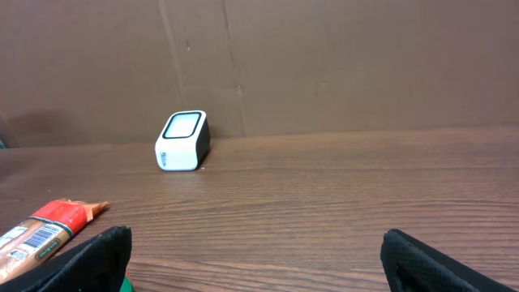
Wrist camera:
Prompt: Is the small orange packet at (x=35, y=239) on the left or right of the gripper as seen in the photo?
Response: left

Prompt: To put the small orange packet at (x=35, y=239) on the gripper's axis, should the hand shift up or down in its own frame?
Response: down

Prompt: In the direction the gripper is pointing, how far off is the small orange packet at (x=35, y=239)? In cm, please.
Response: 19.7

